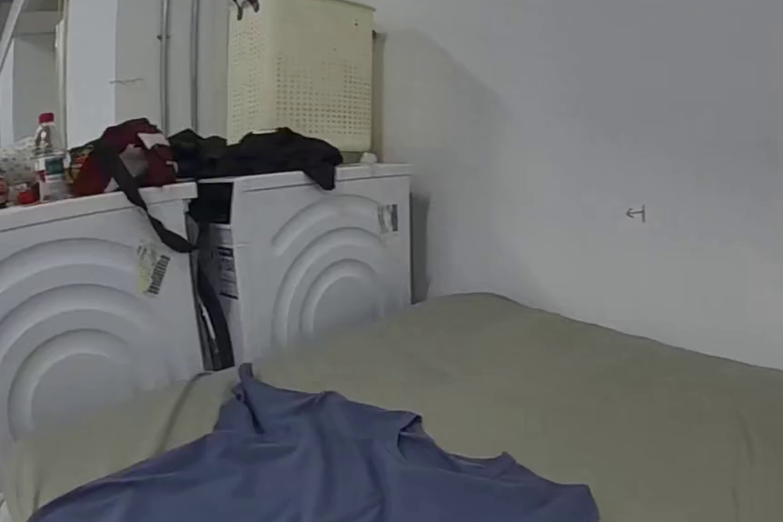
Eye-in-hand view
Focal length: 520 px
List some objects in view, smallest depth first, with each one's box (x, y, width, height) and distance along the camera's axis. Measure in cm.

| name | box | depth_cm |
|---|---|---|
| plastic bottle | [33, 112, 37, 90] | 77.1 |
| dark red bag | [68, 118, 109, 79] | 80.6 |
| black cloth | [169, 127, 173, 63] | 109.5 |
| white washing machine | [199, 164, 212, 199] | 110.4 |

